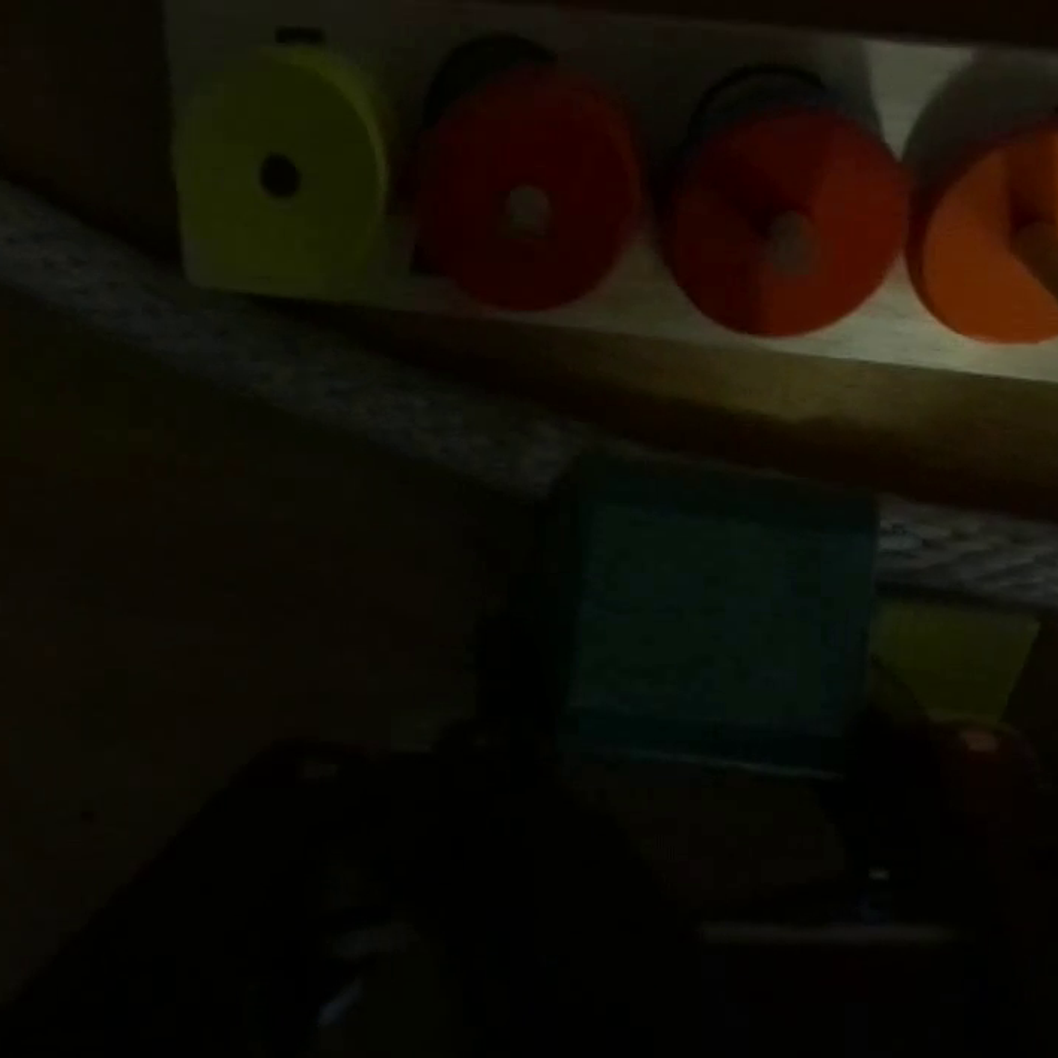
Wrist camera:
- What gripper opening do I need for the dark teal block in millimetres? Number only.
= 42
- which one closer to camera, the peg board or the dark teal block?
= dark teal block
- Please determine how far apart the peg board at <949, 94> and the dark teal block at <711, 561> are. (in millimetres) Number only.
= 93
